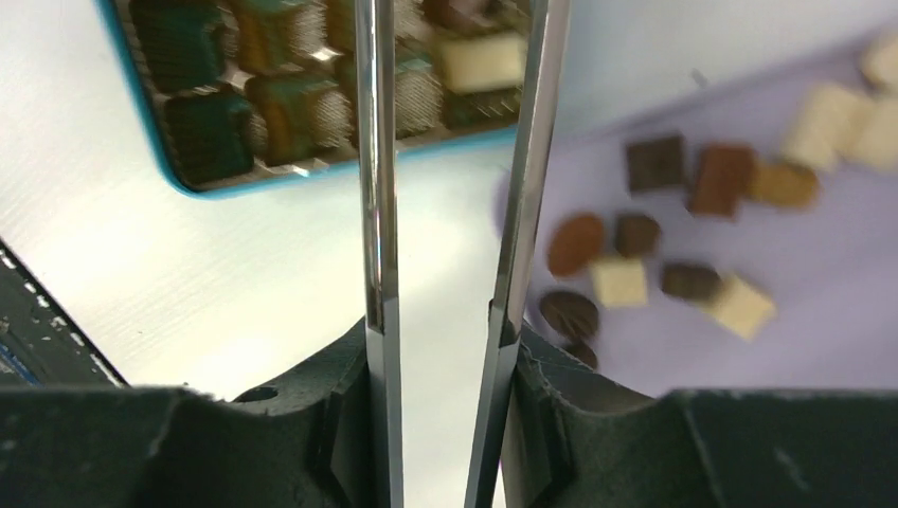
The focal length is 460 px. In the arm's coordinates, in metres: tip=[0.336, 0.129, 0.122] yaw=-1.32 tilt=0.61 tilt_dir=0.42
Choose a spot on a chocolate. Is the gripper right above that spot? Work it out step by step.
Chocolate: pixel (569, 311)
Where the gripper would land: (468, 229)
Offset right in the image ≈ 0.056 m
Offset up in the image ≈ -0.040 m
Image right, in the arm's axes = (cos(yaw), sin(yaw)) = (cos(-1.32), sin(-1.32)) = (0.248, -0.969)
Image up, in the arm's axes = (-sin(yaw), cos(yaw)) = (0.969, 0.248)
Move = offset right · image right + offset up · image up = 0.056 · (0.248, -0.969) + (-0.040) · (0.969, 0.248) = (-0.025, -0.064) m
Goal = tip + move = (0.336, 0.129) + (-0.025, -0.064) = (0.311, 0.065) m
Distance to move = √((-0.025)² + (-0.064)²) = 0.069 m
Lined up (within 0.02 m)? 0.069 ≥ 0.02, so no
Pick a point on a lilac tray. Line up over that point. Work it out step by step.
Lilac tray: pixel (818, 254)
Where the gripper would land: (468, 229)
Offset right in the image ≈ 0.180 m
Offset up in the image ≈ -0.006 m
Image right, in the arm's axes = (cos(yaw), sin(yaw)) = (cos(-1.32), sin(-1.32)) = (0.248, -0.969)
Image up, in the arm's axes = (-sin(yaw), cos(yaw)) = (0.969, 0.248)
Move = offset right · image right + offset up · image up = 0.180 · (0.248, -0.969) + (-0.006) · (0.969, 0.248) = (0.039, -0.176) m
Goal = tip + move = (0.336, 0.129) + (0.039, -0.176) = (0.375, -0.047) m
Distance to move = √(0.039² + (-0.176)²) = 0.180 m
Already lined up (within 0.02 m)? 0.180 ≥ 0.02, so no
